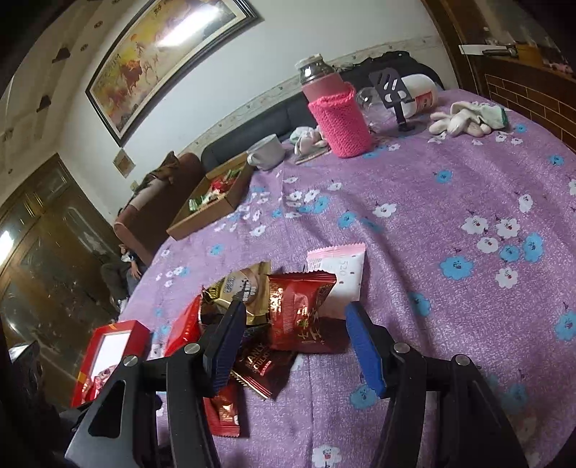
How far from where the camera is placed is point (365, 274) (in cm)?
17.2

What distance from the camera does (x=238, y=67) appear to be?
1.201 metres

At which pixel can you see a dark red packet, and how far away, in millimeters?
(299, 310), 134 millimeters

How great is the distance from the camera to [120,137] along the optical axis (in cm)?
158.1

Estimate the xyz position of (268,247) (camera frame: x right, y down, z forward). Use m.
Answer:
(-0.032, -0.001, 0.276)

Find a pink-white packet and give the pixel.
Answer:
(340, 272)

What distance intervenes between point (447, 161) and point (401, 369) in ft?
0.863

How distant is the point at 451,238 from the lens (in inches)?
6.01

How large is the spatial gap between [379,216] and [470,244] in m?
0.100

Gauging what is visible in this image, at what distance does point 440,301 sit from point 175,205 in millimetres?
1662

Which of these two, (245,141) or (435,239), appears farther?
(245,141)

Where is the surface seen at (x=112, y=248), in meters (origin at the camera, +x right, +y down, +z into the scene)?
(-2.589, 0.004, 2.394)

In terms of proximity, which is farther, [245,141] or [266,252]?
[245,141]

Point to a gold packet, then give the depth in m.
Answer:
(243,288), 0.190 m

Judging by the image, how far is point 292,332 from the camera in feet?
0.442

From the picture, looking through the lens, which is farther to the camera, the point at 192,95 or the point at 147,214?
the point at 192,95

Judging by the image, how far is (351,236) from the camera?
20.9 centimetres

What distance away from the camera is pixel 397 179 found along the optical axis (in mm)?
241

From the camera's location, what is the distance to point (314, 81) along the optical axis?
26.4 centimetres

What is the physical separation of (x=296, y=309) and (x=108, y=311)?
3247mm
